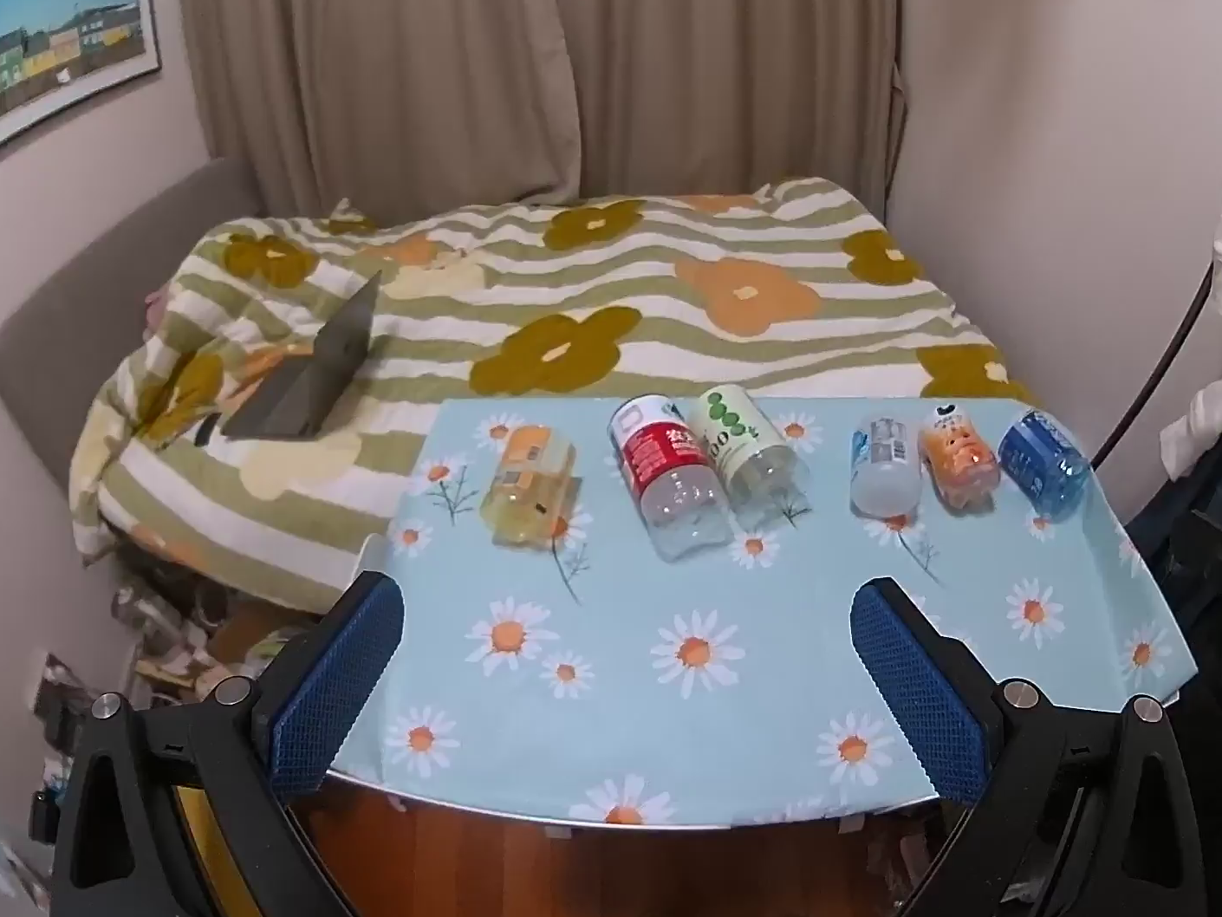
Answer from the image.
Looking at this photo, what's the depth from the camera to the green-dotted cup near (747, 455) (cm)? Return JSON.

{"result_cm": 40.6}

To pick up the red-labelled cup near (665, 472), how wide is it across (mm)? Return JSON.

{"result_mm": 67}

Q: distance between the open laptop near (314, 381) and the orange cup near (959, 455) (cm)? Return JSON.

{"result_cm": 86.2}

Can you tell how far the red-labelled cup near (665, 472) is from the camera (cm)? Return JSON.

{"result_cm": 39.7}

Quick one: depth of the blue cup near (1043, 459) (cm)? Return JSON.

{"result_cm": 38.9}

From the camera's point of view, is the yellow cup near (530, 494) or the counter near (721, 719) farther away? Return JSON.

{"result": "yellow cup"}

